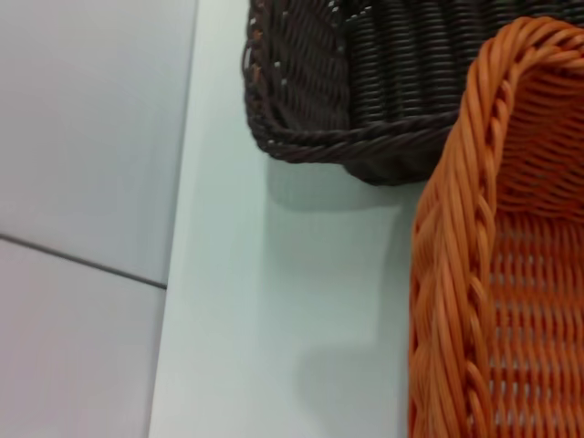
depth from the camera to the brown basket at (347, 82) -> The camera is 38.0cm from the brown basket at (347, 82).
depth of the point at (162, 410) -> The camera is 39.7cm from the point at (162, 410).
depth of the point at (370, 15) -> The camera is 39.2cm from the point at (370, 15).
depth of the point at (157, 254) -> The camera is 43.8cm from the point at (157, 254).
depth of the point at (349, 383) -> The camera is 33.9cm from the point at (349, 383).
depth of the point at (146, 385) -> The camera is 41.4cm from the point at (146, 385).
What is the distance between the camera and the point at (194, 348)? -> 40.0cm, roughly.
